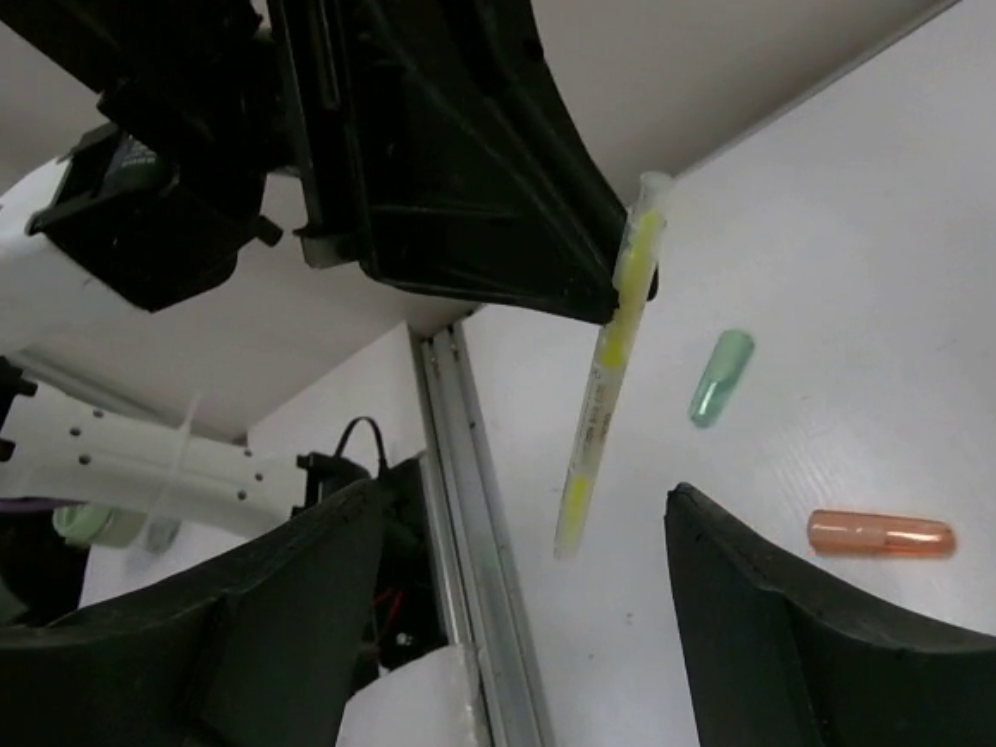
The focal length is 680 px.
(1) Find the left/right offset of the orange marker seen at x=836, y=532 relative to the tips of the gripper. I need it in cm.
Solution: right: 19.6 centimeters
